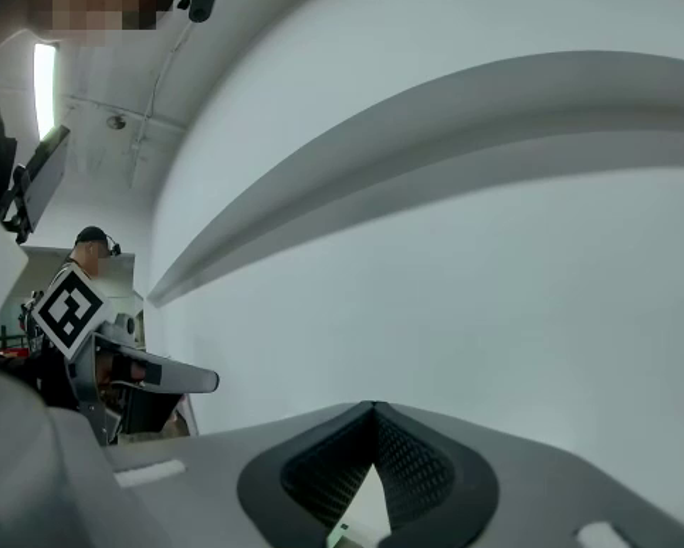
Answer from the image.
Prompt: how far past the spot at pixel (x=551, y=369) is the spot at pixel (x=216, y=203), depth-wise
Round it. Answer in a sentence.
Response: The distance from the camera to the spot at pixel (x=216, y=203) exceeds that to the spot at pixel (x=551, y=369) by 0.55 metres.

Prompt: What's the depth to the spot at pixel (x=362, y=293)? Round it. Answer in a sentence.
Response: The camera is separated from the spot at pixel (x=362, y=293) by 0.54 metres.

Prompt: Kindly provide the distance between the spot at pixel (x=477, y=325) and the spot at pixel (x=362, y=293). Round it. Answer in a sentence.
Response: The estimated distance from the spot at pixel (x=362, y=293) to the spot at pixel (x=477, y=325) is 0.28 metres.

Prompt: depth of the spot at pixel (x=267, y=284) relative to the spot at pixel (x=477, y=325), how much more
Round it. Answer in a sentence.
Response: Subtracting the depth of the spot at pixel (x=477, y=325) from that of the spot at pixel (x=267, y=284) gives 0.45 metres.

